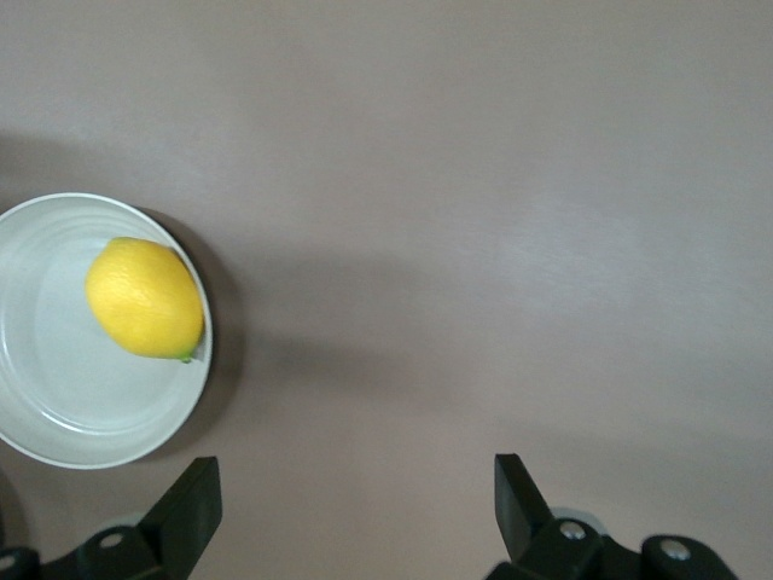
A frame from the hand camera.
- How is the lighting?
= The lighting is soft and rather dim, with blurry shadows and a faint sheen on the right of the surface.
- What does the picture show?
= A yellow lemon sits in a round white dish on a plain greyish surface, with two black gripper fingers at the bottom edge.
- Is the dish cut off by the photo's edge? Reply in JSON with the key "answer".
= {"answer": "yes"}
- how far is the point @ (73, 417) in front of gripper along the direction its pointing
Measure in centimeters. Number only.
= 18.4
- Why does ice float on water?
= Ice floats because it is less dense than liquid water.
